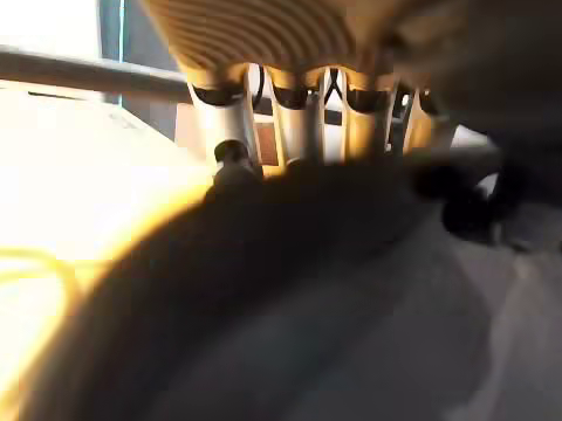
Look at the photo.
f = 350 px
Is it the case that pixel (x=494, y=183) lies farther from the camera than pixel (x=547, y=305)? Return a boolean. false
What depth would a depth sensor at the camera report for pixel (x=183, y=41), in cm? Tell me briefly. That's 7.0 centimeters.
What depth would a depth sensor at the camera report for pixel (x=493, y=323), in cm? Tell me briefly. Pixel (x=493, y=323) sits about 8.4 centimeters away.
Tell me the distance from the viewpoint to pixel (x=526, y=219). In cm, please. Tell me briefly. Depth: 6.6 centimeters.
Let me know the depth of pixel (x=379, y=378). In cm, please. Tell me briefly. 8.6 centimeters from the camera.
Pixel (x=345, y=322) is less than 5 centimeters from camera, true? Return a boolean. false
